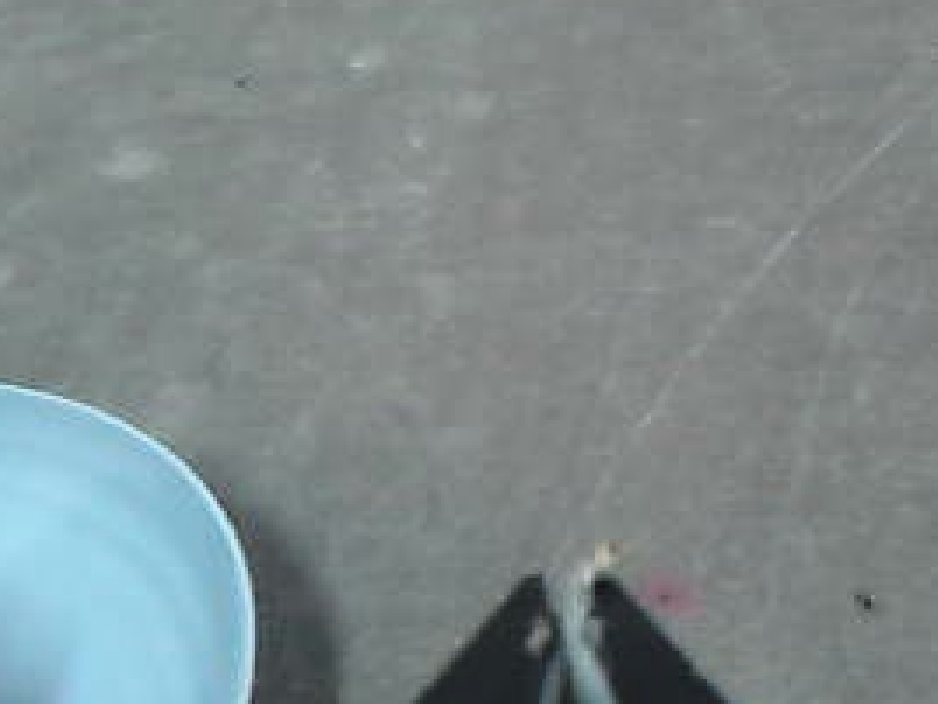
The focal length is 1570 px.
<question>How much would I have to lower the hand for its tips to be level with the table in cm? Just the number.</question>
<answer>11.6</answer>
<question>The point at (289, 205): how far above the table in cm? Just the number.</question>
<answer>0.0</answer>
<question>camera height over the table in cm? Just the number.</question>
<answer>21.3</answer>
